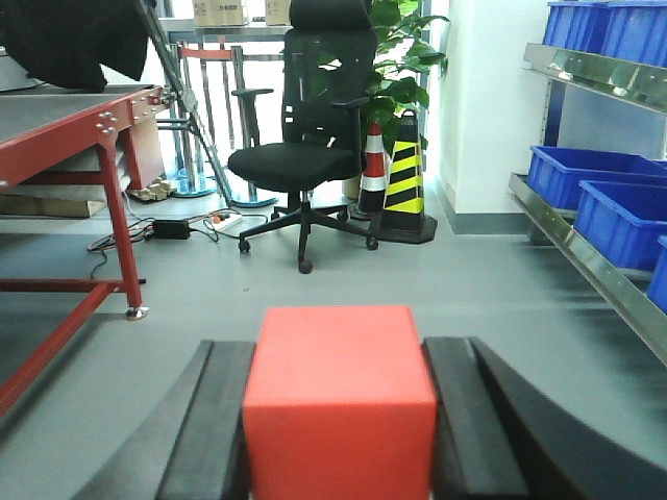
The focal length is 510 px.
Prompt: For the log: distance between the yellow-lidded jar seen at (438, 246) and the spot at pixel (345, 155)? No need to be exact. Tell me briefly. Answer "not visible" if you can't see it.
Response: not visible

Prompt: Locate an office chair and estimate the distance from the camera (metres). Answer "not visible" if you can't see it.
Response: (301, 155), 2.2m

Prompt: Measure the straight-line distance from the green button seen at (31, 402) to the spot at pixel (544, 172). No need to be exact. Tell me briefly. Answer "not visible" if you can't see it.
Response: not visible

